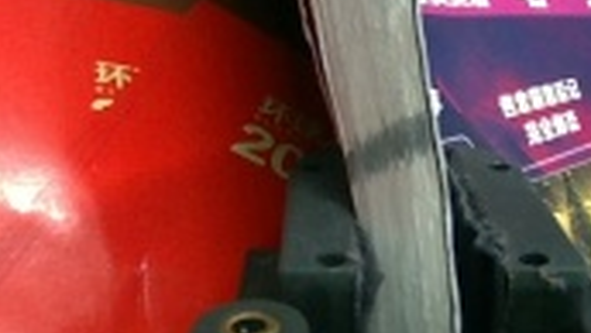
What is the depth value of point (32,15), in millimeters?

103 millimeters

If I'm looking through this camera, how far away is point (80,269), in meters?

0.094 meters

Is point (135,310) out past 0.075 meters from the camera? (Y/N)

Y

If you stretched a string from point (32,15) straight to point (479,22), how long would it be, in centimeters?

9.1 centimeters

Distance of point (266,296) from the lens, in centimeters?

7.8 centimeters

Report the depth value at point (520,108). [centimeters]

15.4 centimeters

